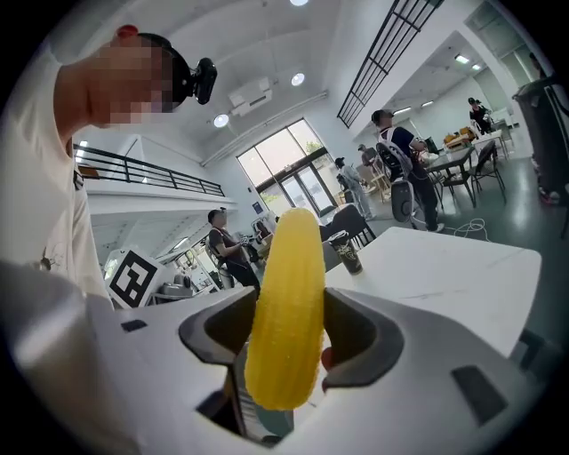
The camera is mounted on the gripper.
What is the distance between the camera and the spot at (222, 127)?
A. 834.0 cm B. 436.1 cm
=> B
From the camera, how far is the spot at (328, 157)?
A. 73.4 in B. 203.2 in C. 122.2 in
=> B
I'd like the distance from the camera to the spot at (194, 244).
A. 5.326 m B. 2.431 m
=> A
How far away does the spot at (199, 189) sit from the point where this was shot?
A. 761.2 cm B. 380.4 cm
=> B
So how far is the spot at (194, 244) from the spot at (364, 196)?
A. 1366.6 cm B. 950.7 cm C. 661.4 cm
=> C
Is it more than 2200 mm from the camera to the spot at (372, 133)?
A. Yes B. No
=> A
